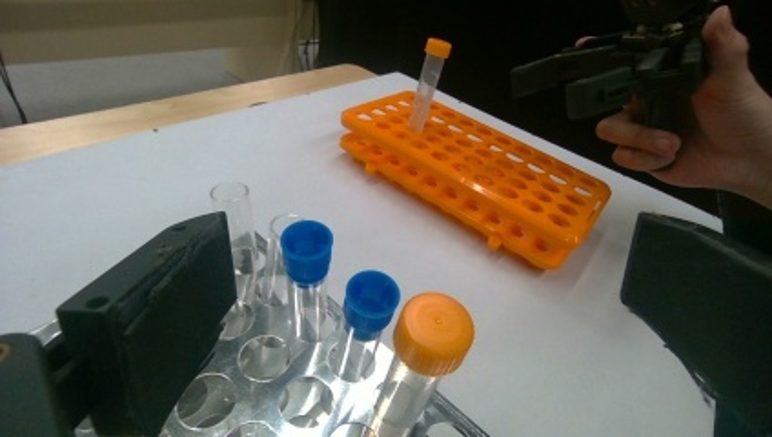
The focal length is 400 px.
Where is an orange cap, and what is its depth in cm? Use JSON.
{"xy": [436, 326], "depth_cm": 10.7}
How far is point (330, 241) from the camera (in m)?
0.126
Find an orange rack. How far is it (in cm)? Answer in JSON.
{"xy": [497, 184], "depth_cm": 33.1}
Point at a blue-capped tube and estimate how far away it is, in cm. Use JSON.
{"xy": [306, 235], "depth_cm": 13.0}
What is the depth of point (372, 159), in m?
0.379
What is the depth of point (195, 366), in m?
0.076
